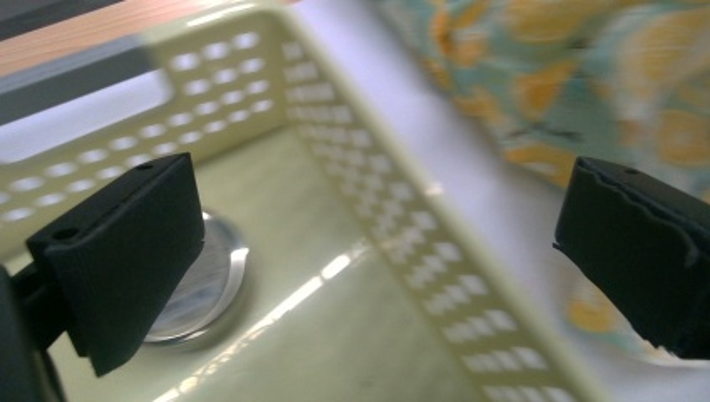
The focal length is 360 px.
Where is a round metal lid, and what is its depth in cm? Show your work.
Location: (200, 283)
Edge pixels: (179, 341), (232, 227)
Span in the image = √((232 − 179)² + (341 − 227)²) = 126 px
Actual span ≈ 5.7 cm
Depth = focal length × actual span ÷ span in the image = 360 × 5.7 ÷ 126 = 16.3 cm
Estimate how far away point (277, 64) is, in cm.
19.8
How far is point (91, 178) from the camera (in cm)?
18.8
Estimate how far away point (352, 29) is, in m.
0.285
